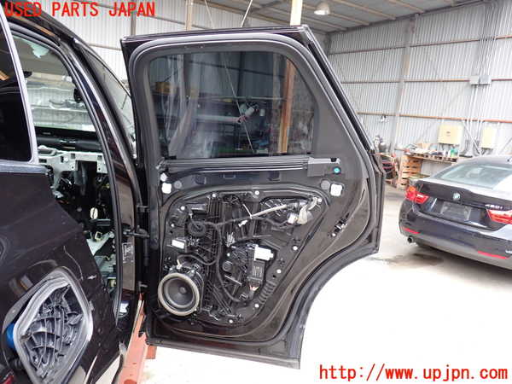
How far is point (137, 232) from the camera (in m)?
1.627
